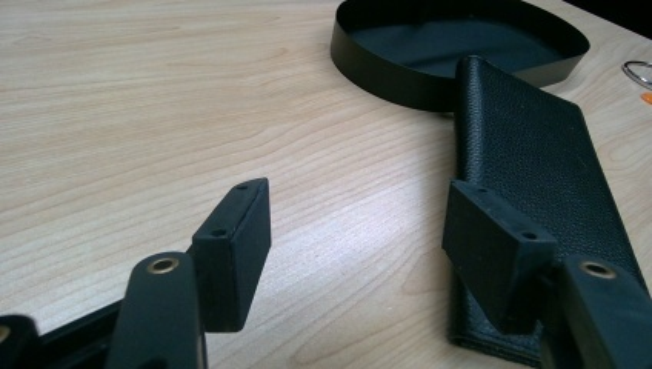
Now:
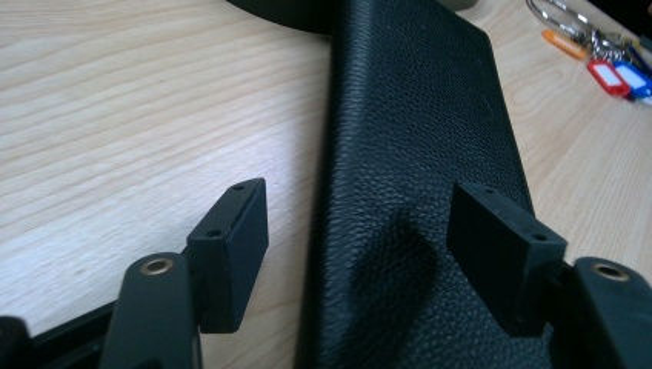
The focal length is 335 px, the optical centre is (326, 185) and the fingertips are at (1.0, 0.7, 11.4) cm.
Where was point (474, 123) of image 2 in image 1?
[569, 175]
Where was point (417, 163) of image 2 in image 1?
[524, 201]
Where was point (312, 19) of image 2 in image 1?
[433, 102]
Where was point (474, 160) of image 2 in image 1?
[571, 202]
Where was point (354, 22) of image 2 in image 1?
[471, 107]
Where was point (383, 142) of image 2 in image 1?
[499, 186]
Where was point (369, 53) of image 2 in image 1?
[484, 127]
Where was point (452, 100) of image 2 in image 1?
[550, 158]
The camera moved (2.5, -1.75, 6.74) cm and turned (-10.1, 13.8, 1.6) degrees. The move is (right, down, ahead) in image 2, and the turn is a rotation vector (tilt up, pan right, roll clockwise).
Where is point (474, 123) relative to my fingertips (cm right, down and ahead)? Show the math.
Same point in image 1: (569, 175)
Lens distortion: small
With the camera's turn undone = (569, 175) rotated by (10.1, -13.8, -1.6) degrees = (465, 115)
Parallax in x = 465 - 474 = -9 px, too small to triangulate
Depth ≈ 16.2 cm
Right of the camera = (x - centre x) · depth / focal length = (474 - 326) · 16.2 / 335 = 7.2 cm
Down from the camera = (y - centre y) · depth / focal length = (123 - 185) · 16.2 / 335 = -3.0 cm
Offset = (right, down, depth) - fingertips = (7.2, -3.0, 16.2) - (1.0, 0.7, 11.4) = (6.2, -3.7, 4.8) cm
Between the fingers? no
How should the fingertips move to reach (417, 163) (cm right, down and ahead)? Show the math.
Same point in image 1: (524, 201)
Lens distortion: small
With the camera's turn undone = (524, 201) rotated by (10.1, -13.8, -1.6) degrees = (428, 139)
Parallax in y = 139 - 163 = -24 px
Pixels from centre = 139 - 185 = -46 px
Depth = (focal length · move down - pixels from centre · move ahead) / parallax = (335 · (-1.75) - (-46) · 6.74) / (-24) = (-586.25 - (-310.04)) / (-24) = -276.21 / (-24) = 11.5 cm
Right of the camera = (x - centre x) · depth / focal length = (417 - 326) · 11.5 / 335 = 3.1 cm
Down from the camera = (y - centre y) · depth / focal length = (163 - 185) · 11.5 / 335 = -0.8 cm
Offset = (right, down, depth) - fingertips = (3.1, -0.8, 11.5) - (1.0, 0.7, 11.4) = (2.1, -1.5, 0.1) cm
Between the fingers? maybe
